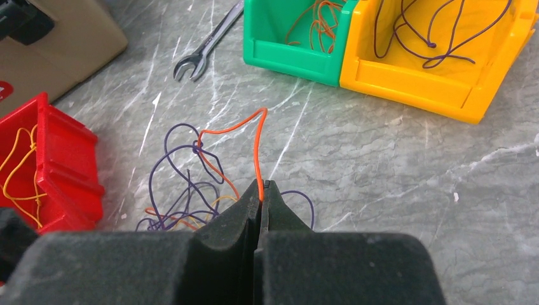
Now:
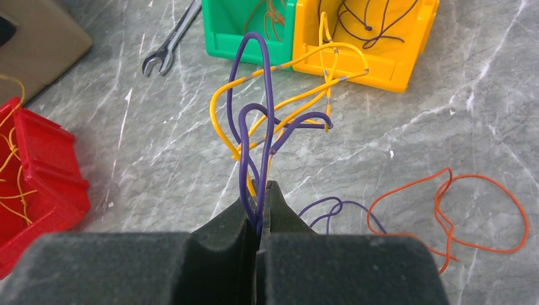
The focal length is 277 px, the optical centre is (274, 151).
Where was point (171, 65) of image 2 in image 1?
[204, 71]
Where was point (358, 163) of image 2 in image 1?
[413, 204]
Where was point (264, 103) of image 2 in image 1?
[301, 121]
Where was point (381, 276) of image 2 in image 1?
on the gripper
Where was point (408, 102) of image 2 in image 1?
[478, 135]
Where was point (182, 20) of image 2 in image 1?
[220, 25]
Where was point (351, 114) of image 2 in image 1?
[406, 142]
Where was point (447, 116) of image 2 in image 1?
[532, 157]
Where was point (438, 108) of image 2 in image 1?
[520, 147]
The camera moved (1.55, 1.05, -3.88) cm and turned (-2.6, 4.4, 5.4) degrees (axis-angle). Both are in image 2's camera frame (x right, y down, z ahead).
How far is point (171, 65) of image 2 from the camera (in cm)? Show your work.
In image 1: (204, 71)
Lens distortion: small
Corrected for the turn = (204, 71) rotated by (2.6, -4.4, -5.4) degrees = (172, 63)
Parallax in y = 63 - 65 = -2 px, too small to triangulate
Depth by eye ~ 40.5 cm
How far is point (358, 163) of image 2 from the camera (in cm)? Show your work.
In image 1: (413, 204)
Lens distortion: small
Corrected for the turn = (413, 204) rotated by (2.6, -4.4, -5.4) degrees = (390, 178)
Parallax in x = 390 - 358 = 32 px
Pixels from centre = 390 - 274 = 116 px
Depth = (focal length * move right - pixels from centre * move ahead) / parallax = (277 * 1.55 - 116 * (-3.88)) / 32 = (429.35 - (-450.08)) / 32 = 879.43 / 32 = 27.5 cm
